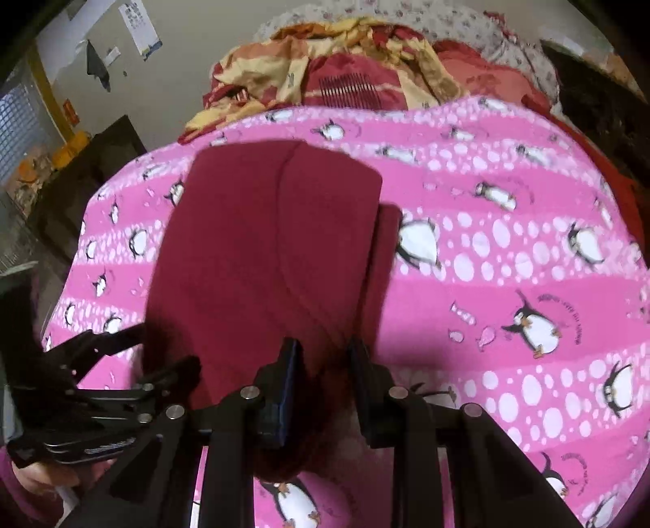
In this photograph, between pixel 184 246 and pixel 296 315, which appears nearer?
pixel 296 315

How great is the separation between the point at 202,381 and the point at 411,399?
4.46 inches

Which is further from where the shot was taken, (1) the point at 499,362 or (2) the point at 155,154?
(2) the point at 155,154

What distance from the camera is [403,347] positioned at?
16.6 cm

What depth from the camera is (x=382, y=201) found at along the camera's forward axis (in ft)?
0.701

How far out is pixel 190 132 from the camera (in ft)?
1.326

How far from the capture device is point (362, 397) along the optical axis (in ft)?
0.259

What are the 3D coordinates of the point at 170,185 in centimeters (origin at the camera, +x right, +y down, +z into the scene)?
(-21.4, -13.4, 29.0)

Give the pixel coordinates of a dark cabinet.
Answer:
[81, 171]

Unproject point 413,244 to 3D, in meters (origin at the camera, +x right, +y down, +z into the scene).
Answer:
(0.078, -0.029, 0.199)

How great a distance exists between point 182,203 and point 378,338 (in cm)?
20.0

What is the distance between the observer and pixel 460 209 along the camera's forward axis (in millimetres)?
195

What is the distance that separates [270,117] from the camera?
36.9 centimetres

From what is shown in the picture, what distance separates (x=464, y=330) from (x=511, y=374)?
0.179ft

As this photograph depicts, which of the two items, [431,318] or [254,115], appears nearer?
[431,318]

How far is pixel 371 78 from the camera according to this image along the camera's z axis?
0.471 m

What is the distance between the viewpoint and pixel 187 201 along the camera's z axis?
0.192m

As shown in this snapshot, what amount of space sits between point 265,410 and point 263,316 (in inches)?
2.92
